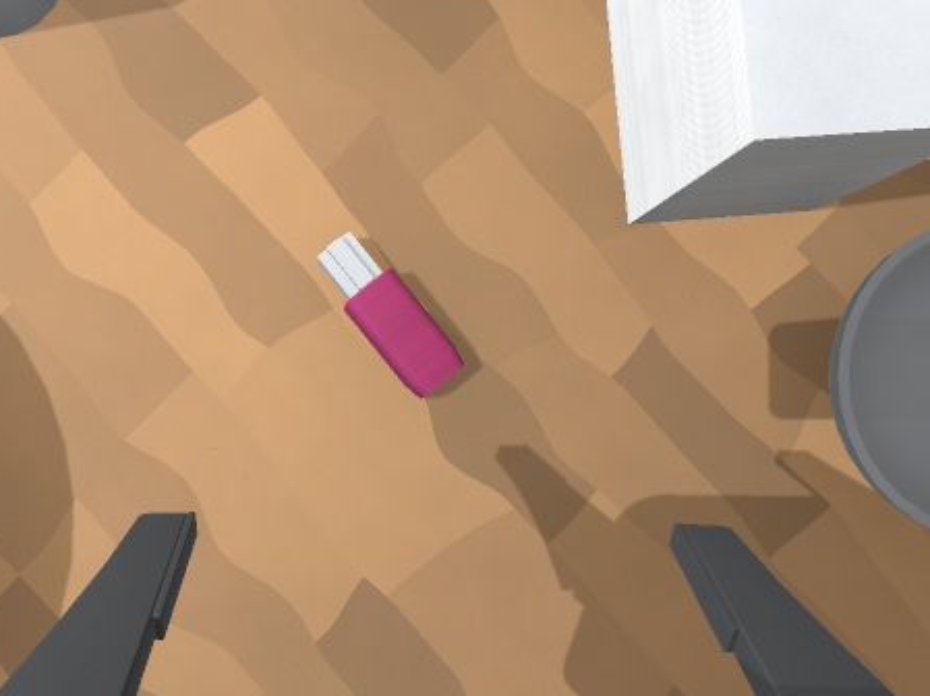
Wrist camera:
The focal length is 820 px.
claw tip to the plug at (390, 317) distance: 4.5 inches
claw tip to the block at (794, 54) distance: 5.3 inches
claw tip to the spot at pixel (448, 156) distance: 6.1 inches
